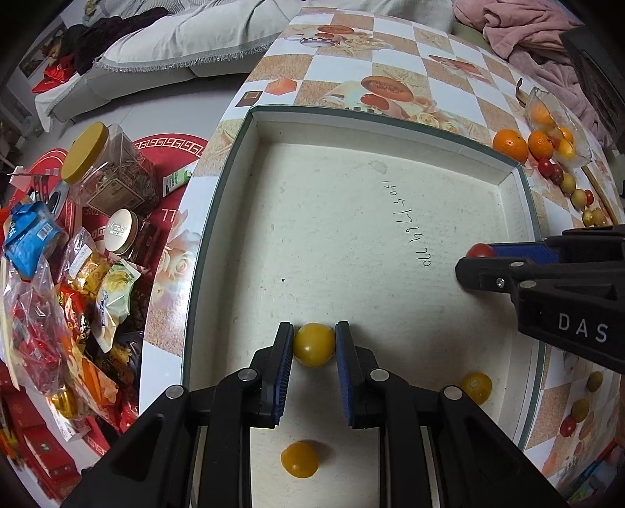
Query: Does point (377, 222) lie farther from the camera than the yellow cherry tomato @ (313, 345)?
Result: Yes
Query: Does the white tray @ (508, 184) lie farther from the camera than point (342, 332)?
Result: Yes
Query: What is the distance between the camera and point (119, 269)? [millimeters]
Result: Approx. 269mm
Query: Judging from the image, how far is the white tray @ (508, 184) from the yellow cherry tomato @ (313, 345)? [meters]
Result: Approx. 0.196m
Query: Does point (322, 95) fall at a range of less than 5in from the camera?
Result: No
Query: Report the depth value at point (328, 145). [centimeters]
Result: Approx. 15.9cm
